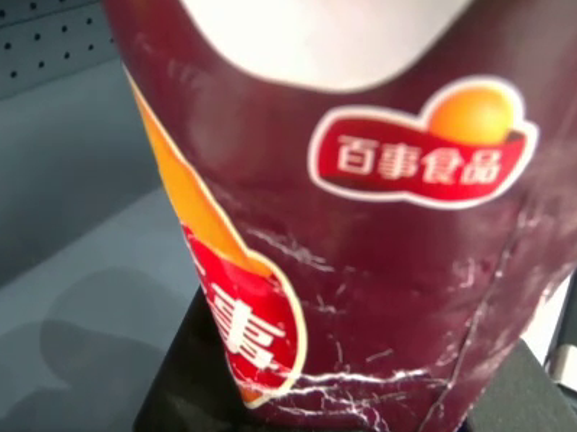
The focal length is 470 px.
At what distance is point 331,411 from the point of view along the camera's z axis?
0.206 feet

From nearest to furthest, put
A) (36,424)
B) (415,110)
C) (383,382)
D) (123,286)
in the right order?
(415,110) → (383,382) → (36,424) → (123,286)

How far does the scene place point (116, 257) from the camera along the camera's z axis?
301mm

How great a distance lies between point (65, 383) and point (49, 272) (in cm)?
7.2

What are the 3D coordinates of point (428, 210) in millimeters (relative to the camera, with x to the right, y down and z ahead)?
(12, -1, 41)

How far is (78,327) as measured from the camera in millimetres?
261

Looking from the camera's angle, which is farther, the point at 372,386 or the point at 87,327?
the point at 87,327

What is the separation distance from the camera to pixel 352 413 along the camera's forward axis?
6.3 cm

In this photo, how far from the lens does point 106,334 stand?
0.262m

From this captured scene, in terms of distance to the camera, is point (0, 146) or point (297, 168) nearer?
point (297, 168)

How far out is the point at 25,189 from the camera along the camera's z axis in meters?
0.319

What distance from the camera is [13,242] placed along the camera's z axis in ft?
0.948

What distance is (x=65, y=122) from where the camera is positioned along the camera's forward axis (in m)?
0.377

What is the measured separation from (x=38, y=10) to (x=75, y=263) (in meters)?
0.210

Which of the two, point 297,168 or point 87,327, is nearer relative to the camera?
point 297,168

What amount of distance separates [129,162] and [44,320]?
14.4cm

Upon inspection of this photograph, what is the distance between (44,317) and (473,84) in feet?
0.907

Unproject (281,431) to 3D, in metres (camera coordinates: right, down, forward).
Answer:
(-0.001, 0.030, 0.066)

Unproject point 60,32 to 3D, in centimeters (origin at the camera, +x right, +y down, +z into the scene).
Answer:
(-18.4, -14.9, 39.0)

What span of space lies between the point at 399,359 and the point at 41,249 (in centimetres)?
28.6

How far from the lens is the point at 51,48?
0.391 metres

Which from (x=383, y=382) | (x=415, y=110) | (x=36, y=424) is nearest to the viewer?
(x=415, y=110)
